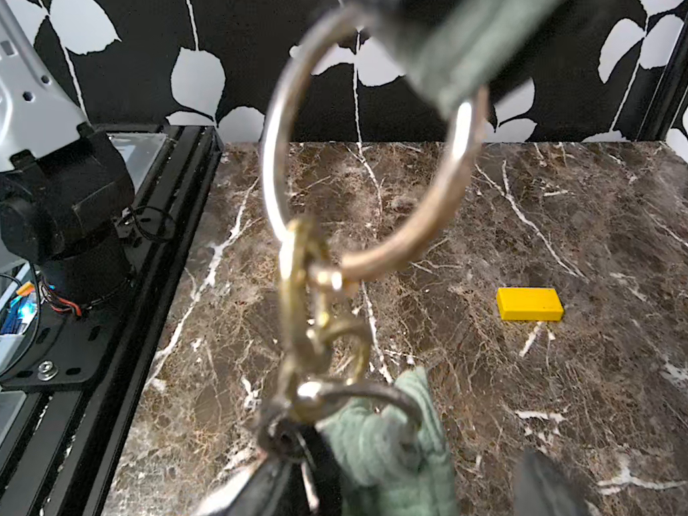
For the fingers to line up with the yellow block at 524,303, the hand should shift 0.12 meters right.
Projected onto the approach axis, the distance from the fingertips to the yellow block at 524,303 comes to 0.29 meters.
